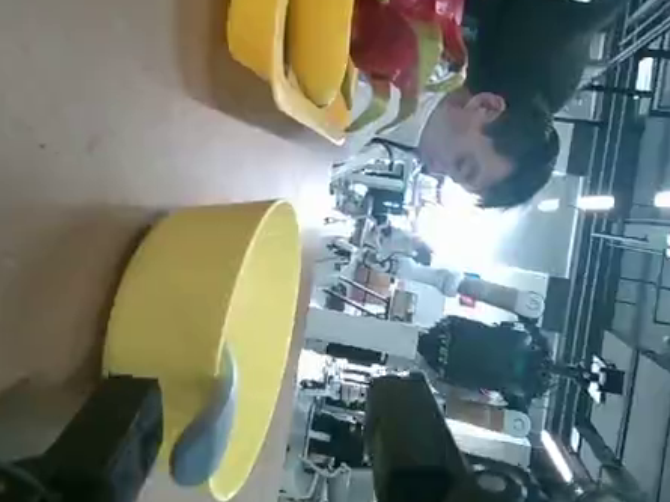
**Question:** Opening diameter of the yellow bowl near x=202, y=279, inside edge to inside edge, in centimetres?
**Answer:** 11.1 centimetres.

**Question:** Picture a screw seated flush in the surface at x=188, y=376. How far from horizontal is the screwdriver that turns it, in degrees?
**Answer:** 15°.

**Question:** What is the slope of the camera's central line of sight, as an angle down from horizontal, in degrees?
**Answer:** 8°.

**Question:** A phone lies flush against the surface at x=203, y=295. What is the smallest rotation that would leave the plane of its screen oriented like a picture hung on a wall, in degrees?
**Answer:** 16°.

